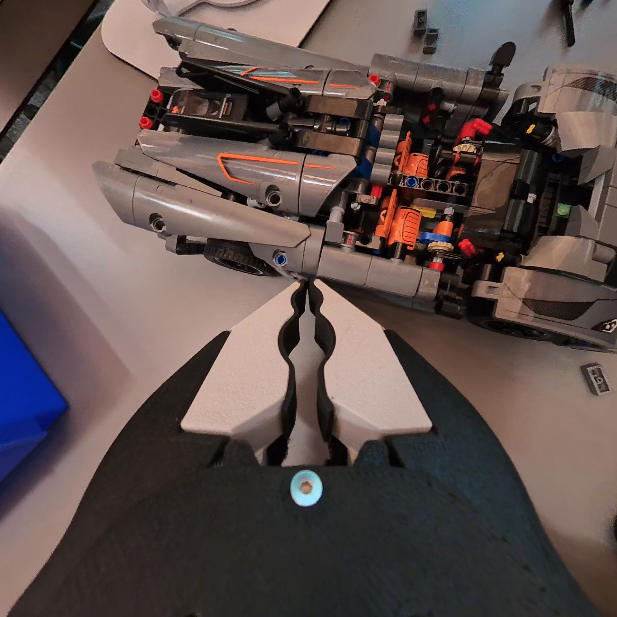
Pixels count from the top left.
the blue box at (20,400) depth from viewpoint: 167 mm
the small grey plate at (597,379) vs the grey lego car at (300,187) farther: the small grey plate
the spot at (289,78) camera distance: 116 mm
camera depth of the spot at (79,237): 206 mm
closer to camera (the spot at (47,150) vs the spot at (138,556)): the spot at (138,556)
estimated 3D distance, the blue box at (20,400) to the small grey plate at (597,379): 350 mm
